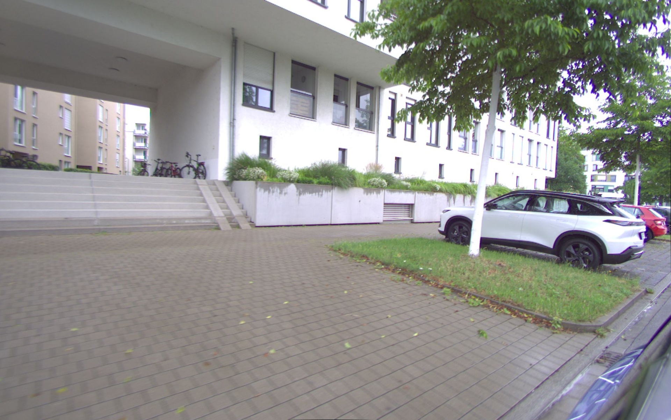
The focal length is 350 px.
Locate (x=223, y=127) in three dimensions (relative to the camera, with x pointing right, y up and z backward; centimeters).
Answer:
(-392, 273, -1266)

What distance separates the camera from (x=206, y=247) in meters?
6.82

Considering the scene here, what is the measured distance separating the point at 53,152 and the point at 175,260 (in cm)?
4197

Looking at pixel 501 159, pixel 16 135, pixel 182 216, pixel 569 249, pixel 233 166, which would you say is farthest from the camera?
pixel 16 135

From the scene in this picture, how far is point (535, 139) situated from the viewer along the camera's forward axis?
30.9 metres

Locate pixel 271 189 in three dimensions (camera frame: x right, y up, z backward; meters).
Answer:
(-1.81, 0.48, -10.54)

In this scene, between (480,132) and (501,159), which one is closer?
(480,132)

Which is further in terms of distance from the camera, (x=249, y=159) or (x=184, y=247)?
(x=249, y=159)

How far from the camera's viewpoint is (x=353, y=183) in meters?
12.8

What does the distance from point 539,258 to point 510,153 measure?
22.8 m

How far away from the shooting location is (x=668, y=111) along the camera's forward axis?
50.7 feet

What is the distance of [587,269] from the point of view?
7.01 meters

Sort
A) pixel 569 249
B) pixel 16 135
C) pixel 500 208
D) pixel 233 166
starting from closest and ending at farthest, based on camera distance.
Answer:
pixel 569 249
pixel 500 208
pixel 233 166
pixel 16 135

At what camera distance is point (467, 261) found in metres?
6.52

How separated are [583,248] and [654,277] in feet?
4.71

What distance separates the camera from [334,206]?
1222 cm

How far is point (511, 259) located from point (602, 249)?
2.10m

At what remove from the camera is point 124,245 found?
6.71 m

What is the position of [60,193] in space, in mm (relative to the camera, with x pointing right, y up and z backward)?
(-6609, 295, -8467)

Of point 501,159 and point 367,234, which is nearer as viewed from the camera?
point 367,234

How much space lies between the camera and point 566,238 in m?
7.80

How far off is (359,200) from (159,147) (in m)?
12.3

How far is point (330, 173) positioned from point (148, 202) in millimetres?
5921
